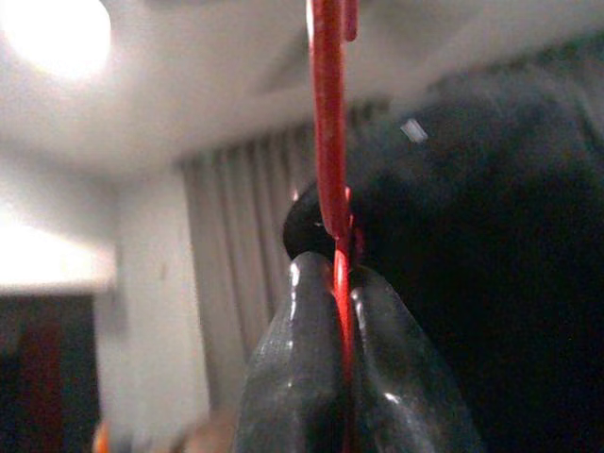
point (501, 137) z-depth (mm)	87
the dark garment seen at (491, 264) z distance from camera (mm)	93
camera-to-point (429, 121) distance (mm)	92
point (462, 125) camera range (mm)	89
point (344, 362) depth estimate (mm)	62
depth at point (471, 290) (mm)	94
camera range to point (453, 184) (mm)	96
